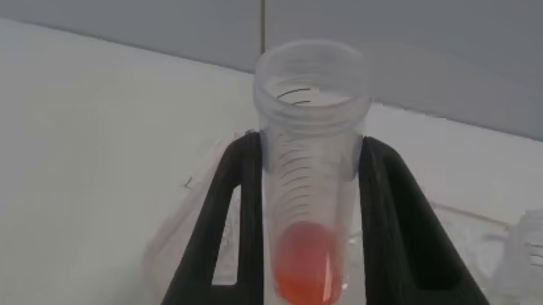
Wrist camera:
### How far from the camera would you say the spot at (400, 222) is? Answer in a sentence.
The spot at (400, 222) sits 9.5 centimeters from the camera.

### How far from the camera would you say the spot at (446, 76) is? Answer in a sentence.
The spot at (446, 76) sits 34.8 centimeters from the camera.

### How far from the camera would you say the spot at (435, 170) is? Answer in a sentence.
The spot at (435, 170) sits 31.9 centimeters from the camera.

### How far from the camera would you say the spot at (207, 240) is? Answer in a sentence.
The spot at (207, 240) sits 9.2 centimeters from the camera.

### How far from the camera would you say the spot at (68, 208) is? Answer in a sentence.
The spot at (68, 208) sits 28.4 centimeters from the camera.

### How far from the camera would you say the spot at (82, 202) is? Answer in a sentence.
The spot at (82, 202) sits 28.8 centimeters from the camera.

